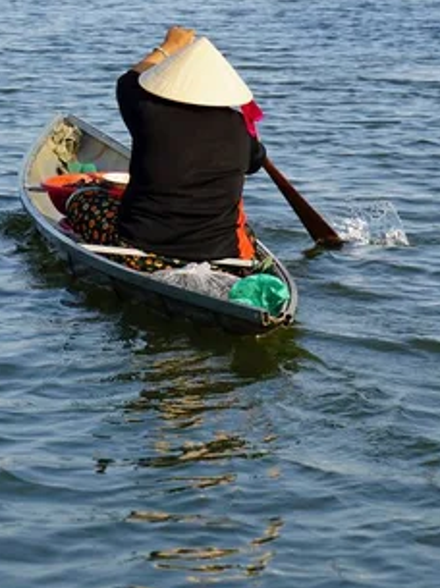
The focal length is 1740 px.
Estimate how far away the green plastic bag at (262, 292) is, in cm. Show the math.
Edge pixels: (233, 283), (288, 303)
Real size ≈ 31.6 cm
Apparent size = √((288 − 233)² + (303 − 283)²) = 59 px
Distance from the camera = focal length × real size ÷ apparent size = 1740 × 31.6 ÷ 59 = 931.9 cm
